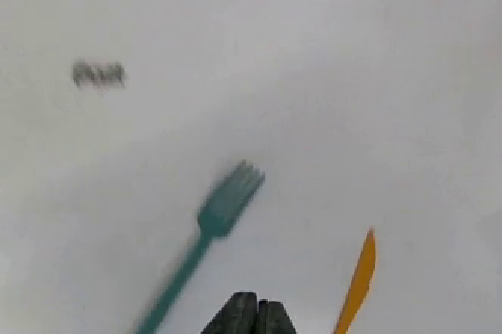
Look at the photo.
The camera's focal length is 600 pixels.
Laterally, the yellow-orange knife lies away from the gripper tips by fifty-nine millimetres to the right.
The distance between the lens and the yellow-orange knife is three hundred ninety-four millimetres.
